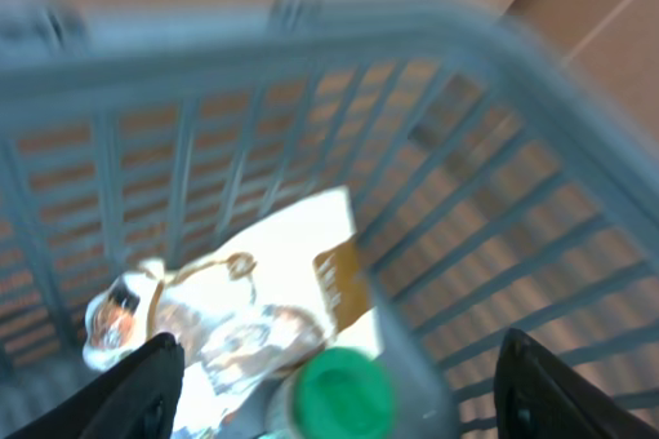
If x were measured rightward from the left edge, which of the grey basket seen at (123, 129) and the image centre would have the higher x, the object or the centre?
the centre
If the arm reached for the image centre instead of the grey basket seen at (123, 129), which way would it be off from the grey basket seen at (123, 129), left or right?
right
